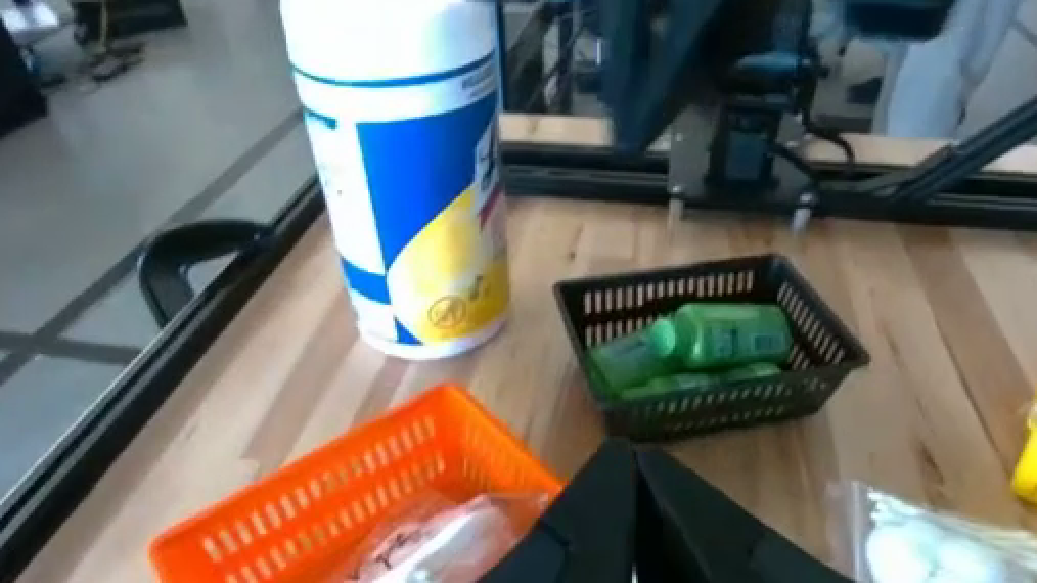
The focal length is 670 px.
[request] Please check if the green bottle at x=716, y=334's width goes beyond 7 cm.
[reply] Nope
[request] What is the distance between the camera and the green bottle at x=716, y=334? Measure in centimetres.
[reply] ~38.4 cm
